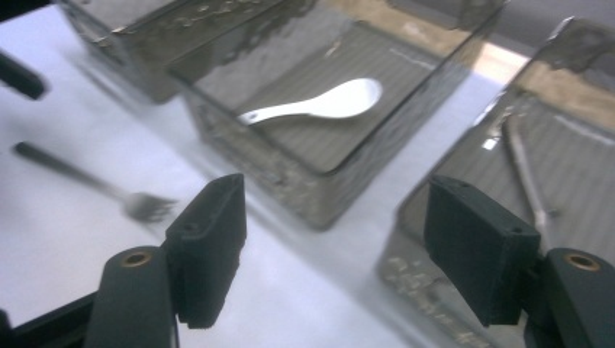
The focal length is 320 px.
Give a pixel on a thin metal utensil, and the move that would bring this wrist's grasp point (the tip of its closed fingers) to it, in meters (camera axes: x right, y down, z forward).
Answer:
(525, 180), offset (0.170, -0.001, 0.143)

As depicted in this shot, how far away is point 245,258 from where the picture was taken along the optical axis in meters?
0.223

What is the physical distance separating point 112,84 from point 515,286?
381mm

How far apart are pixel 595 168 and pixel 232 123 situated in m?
0.298

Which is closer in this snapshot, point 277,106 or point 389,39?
point 277,106

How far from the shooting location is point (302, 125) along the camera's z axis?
0.957 feet

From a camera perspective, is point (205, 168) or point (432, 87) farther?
point (205, 168)

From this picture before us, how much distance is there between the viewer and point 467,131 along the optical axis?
193 mm

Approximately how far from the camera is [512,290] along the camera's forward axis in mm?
70

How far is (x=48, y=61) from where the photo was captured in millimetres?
352

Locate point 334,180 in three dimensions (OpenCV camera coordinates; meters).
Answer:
(0.015, 0.004, 0.179)

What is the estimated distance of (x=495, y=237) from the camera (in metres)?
0.070

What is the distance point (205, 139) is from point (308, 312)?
168 millimetres

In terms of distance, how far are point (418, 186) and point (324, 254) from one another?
0.295 feet

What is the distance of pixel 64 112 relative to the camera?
0.308m

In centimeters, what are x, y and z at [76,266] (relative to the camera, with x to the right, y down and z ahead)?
(-16.3, 6.5, 22.1)

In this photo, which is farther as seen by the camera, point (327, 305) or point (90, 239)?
point (90, 239)

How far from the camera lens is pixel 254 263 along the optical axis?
22.2 cm
